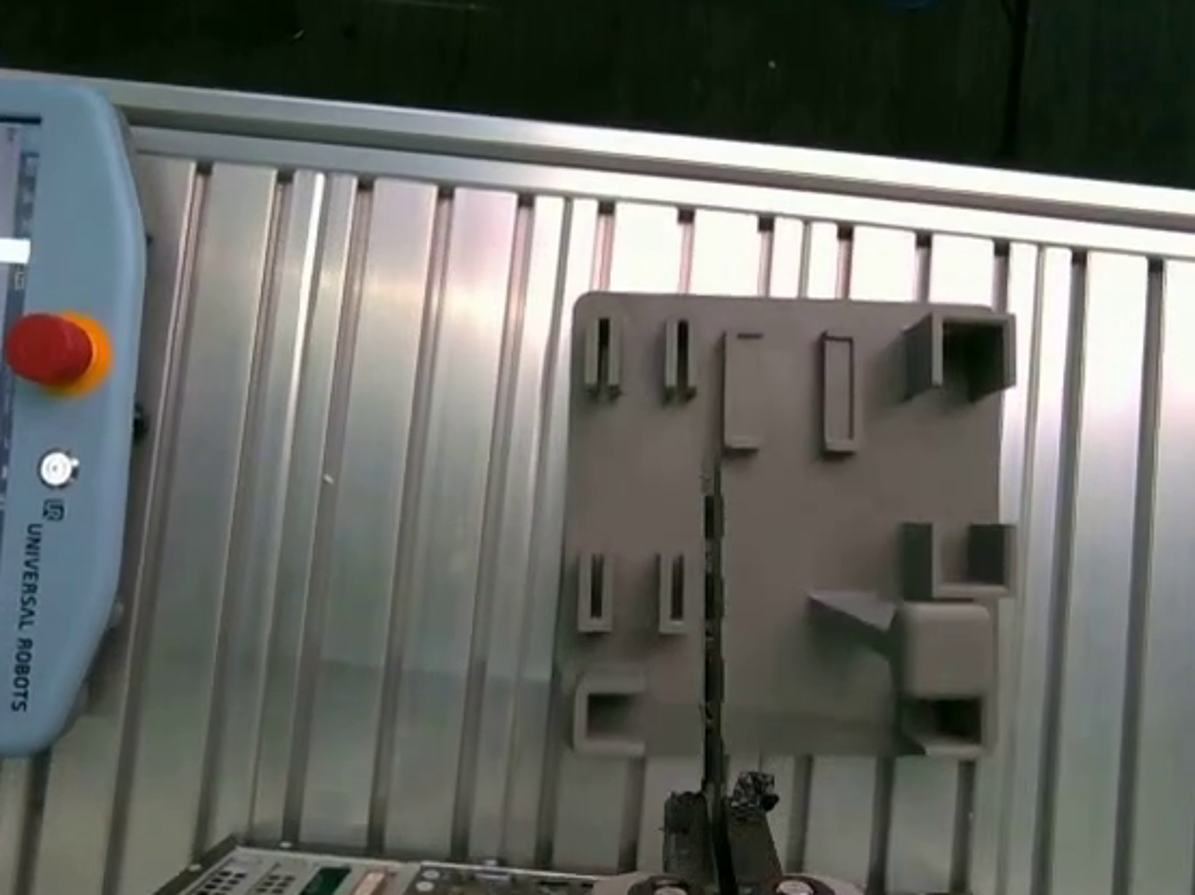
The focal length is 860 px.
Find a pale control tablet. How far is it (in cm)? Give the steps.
Pixel: (37, 507)
Edge pixels: (58, 85), (58, 736)
Apparent size = 736 - 85 = 651 px
Physical size: about 28.4 cm
Depth = focal length * physical size / apparent size = 860 * 28.4 / 651 = 37.5 cm
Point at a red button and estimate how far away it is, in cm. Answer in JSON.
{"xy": [46, 348], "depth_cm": 34.4}
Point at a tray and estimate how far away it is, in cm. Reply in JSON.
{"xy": [835, 548], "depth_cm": 40.4}
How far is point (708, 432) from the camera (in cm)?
40.6
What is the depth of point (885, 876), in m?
0.40
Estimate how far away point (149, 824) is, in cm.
39.3
